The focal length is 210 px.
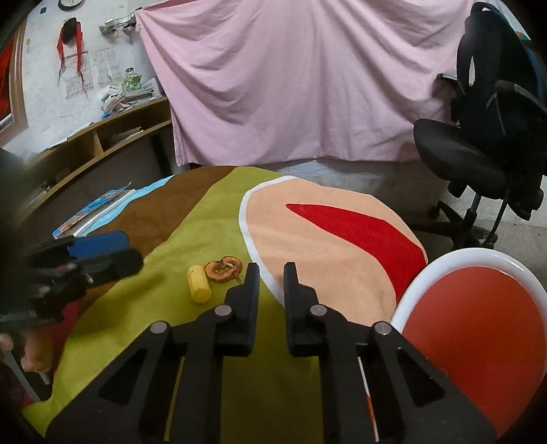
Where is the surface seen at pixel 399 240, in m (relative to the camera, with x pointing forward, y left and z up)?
(0.176, -0.127, -0.022)

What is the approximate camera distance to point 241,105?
875 millimetres

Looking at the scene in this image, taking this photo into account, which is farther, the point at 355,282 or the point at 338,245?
the point at 338,245

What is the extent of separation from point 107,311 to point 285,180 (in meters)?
0.243

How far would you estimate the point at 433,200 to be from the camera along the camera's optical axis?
83.5 centimetres

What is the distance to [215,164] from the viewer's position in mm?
1057

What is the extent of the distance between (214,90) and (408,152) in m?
0.923

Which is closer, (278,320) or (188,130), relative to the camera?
(278,320)

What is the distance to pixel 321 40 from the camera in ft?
1.983

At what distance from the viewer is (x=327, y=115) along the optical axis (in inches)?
31.68

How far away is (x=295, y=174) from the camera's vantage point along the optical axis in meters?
1.057

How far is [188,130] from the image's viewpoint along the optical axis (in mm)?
953

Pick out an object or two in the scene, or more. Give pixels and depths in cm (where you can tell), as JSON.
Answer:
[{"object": "curled brown peel", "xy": [223, 270], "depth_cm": 15.1}, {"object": "stubby yellow cylinder", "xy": [199, 289], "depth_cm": 12.8}, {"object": "round red bin", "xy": [472, 328]}, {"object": "tabletop", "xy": [114, 330], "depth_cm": 10.8}]

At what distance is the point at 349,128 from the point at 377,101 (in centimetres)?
18.0

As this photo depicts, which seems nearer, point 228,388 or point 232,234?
point 228,388

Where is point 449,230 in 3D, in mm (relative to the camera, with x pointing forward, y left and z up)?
(589, -694, -51)

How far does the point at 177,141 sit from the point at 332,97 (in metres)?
0.793

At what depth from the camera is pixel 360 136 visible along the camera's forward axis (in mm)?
796
